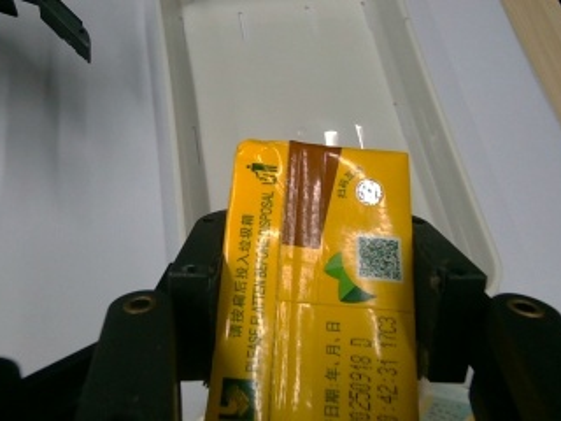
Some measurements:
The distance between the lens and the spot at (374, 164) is 9.3 cm.
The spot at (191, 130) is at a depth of 30.9 cm.
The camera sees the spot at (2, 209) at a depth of 27.8 cm.
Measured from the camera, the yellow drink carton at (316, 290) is 8.2 cm away.
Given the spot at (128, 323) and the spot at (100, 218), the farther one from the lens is the spot at (100, 218).
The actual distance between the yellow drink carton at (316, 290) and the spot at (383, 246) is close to 1.8 cm.
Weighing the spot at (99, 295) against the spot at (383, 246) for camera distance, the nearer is the spot at (383, 246).
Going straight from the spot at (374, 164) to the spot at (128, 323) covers 6.4 cm.
